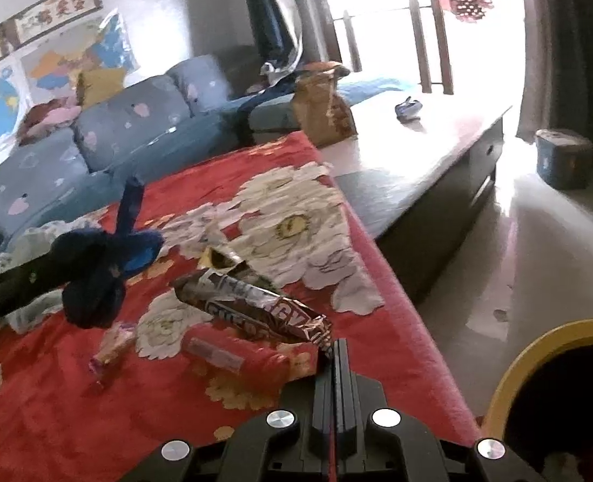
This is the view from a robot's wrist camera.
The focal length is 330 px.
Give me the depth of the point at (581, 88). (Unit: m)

Somewhere near 1.085 m.

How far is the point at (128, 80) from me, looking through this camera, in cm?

That's 243.8 cm.

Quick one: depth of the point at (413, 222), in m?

It's 0.697 m away.

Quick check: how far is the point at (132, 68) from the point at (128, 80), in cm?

Around 11.8 cm.

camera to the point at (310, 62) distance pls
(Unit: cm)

248.8 cm or so.

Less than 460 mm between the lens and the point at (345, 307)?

Yes

